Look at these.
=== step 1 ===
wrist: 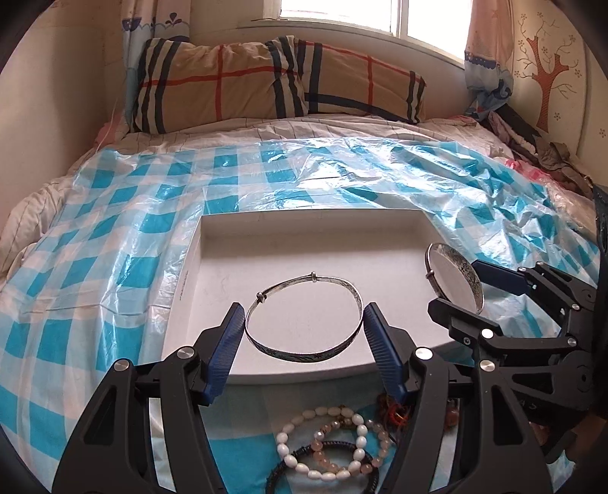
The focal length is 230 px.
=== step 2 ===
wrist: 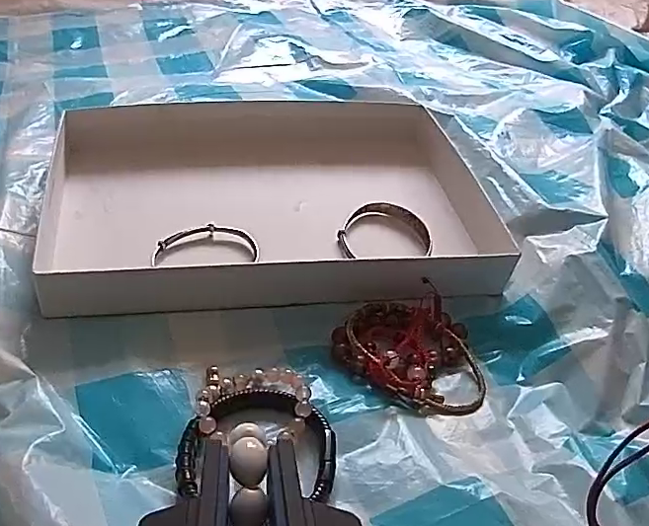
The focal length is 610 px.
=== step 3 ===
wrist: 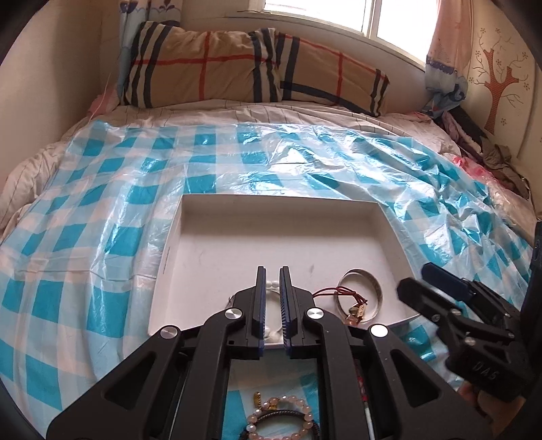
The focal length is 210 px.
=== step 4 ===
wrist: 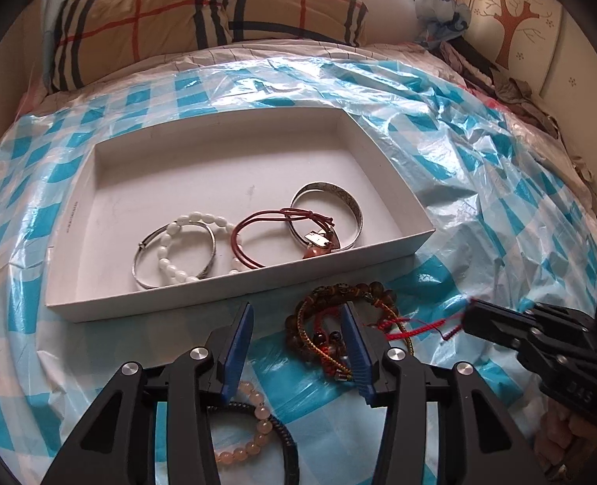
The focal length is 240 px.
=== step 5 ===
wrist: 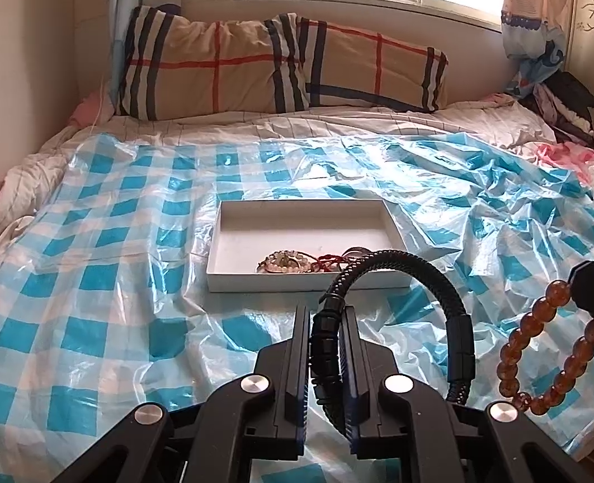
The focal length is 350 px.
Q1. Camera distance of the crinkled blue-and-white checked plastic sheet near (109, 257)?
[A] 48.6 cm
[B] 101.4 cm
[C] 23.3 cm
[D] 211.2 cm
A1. A

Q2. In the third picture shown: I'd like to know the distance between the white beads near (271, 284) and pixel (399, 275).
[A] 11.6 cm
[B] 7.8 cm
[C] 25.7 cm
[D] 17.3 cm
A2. D

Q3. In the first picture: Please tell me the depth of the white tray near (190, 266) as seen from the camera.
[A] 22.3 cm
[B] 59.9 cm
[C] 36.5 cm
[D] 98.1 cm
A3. A

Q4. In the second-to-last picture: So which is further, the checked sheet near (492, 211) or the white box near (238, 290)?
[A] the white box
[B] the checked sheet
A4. B

